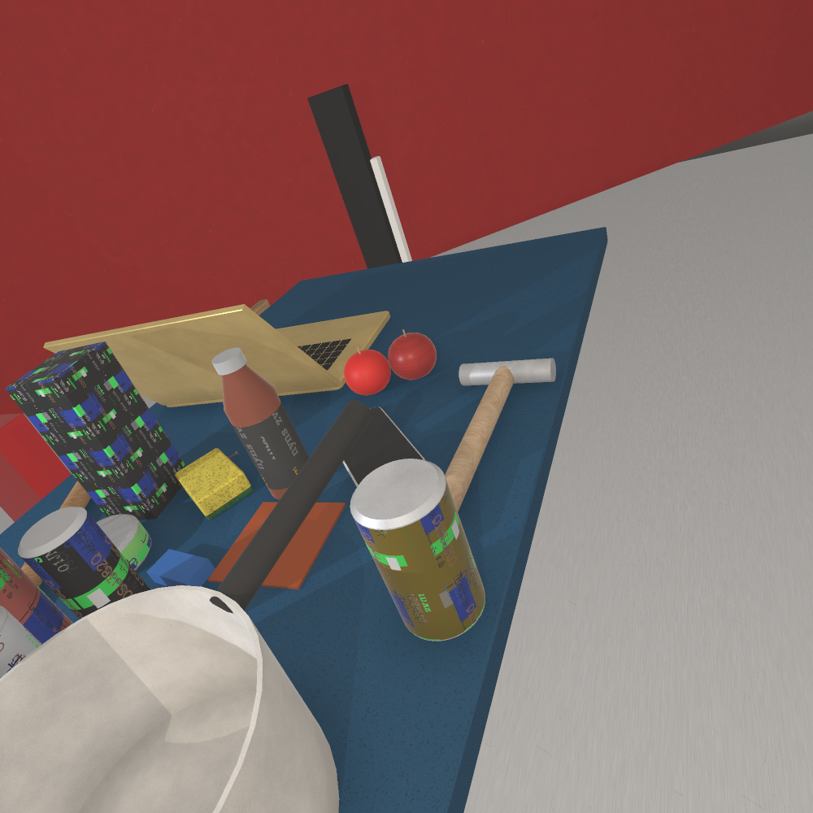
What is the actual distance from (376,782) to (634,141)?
457.1cm

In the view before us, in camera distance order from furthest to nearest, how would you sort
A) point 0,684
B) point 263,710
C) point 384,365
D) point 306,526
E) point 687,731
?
point 687,731, point 384,365, point 306,526, point 0,684, point 263,710

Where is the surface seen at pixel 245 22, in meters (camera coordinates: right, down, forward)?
(-0.920, -2.201, 3.206)

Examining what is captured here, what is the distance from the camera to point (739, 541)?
4.572ft

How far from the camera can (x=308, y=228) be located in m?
3.795

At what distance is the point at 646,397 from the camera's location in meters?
1.973

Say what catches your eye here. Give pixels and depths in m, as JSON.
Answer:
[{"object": "can", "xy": [79, 561], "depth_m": 0.430}, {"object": "sponge", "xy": [214, 483], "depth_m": 0.621}]

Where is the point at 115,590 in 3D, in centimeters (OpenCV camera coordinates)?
(-23.6, 14.9, 45.3)

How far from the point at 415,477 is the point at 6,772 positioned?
304 millimetres

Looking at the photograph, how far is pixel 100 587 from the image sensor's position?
1.458ft

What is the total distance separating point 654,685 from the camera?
1.172 meters

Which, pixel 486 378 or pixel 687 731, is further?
pixel 687 731

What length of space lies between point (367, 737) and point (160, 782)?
0.145 meters

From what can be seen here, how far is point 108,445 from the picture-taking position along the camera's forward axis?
0.601m

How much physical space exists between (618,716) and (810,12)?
16.266 ft

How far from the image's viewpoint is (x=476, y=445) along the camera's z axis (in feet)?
1.790

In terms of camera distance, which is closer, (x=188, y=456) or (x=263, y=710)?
(x=263, y=710)

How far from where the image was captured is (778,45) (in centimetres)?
394.2
